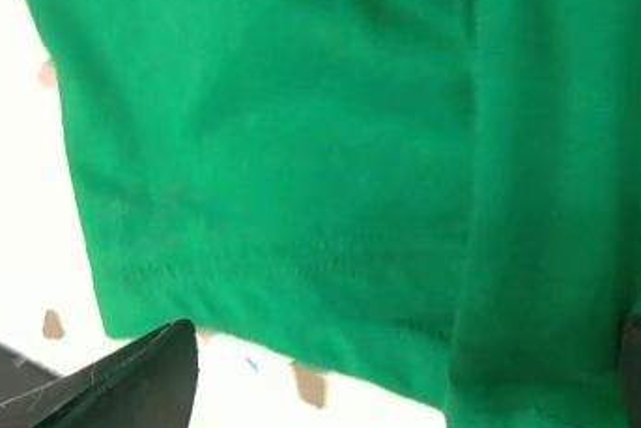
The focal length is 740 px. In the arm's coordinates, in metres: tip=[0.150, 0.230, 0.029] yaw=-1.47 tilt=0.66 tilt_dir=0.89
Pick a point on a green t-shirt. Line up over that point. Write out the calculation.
Green t-shirt: at (447, 83)
Where the gripper would land: (442, 308)
Offset right in the picture ≈ -0.001 m
Offset up in the picture ≈ 0.049 m
Picture right, in the arm's axes = (cos(yaw), sin(yaw)) = (cos(-1.47), sin(-1.47)) = (0.101, -0.995)
Picture up, in the arm's axes = (-sin(yaw), cos(yaw)) = (0.995, 0.101)
Move = offset right × picture right + offset up × picture up = -0.001 × (0.101, -0.995) + 0.049 × (0.995, 0.101) = (0.049, 0.006) m
New position = tip + move = (0.150, 0.230) + (0.049, 0.006) = (0.199, 0.236) m
Distance to move = √(0.049² + 0.006²) = 0.049 m
Already lined up (within 0.02 m)? 0.049 ≥ 0.02, so no
